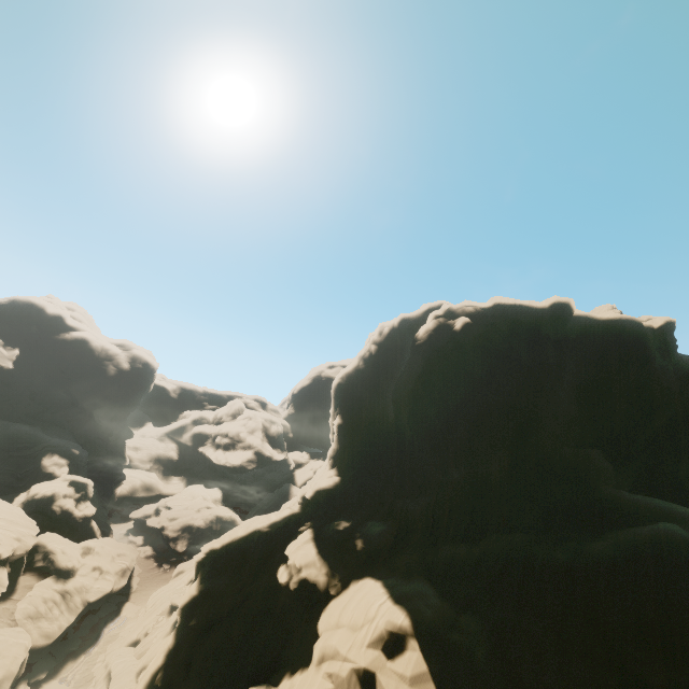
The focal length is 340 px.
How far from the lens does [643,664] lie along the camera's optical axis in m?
19.2

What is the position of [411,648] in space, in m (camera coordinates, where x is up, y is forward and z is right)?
(-17.73, 20.08, 3.92)

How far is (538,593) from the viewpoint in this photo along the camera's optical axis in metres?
22.9

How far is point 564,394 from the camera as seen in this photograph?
30.2 m

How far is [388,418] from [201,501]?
5135 cm

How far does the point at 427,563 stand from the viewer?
1040 inches

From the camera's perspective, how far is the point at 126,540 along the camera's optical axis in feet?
192

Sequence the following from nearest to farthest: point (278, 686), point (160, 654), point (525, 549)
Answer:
1. point (278, 686)
2. point (525, 549)
3. point (160, 654)

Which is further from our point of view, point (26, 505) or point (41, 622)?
point (26, 505)

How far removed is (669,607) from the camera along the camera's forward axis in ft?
66.1

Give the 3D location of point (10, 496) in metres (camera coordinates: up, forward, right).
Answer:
(-20.96, 47.41, -46.00)

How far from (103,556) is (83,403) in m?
34.9

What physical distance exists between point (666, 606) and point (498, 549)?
918 centimetres

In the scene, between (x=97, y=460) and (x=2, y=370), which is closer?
(x=2, y=370)

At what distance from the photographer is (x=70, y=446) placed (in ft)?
188

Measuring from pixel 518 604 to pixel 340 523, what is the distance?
533 inches

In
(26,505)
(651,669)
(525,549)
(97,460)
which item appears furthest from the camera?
(97,460)

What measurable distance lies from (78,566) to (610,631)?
5297 cm

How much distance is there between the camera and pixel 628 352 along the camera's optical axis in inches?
1259

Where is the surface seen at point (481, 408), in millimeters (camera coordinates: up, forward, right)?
(-5575, 29984, 11947)

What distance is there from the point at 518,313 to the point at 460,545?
20814 mm

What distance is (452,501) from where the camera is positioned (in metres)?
30.1

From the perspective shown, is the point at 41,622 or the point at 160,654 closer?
the point at 160,654
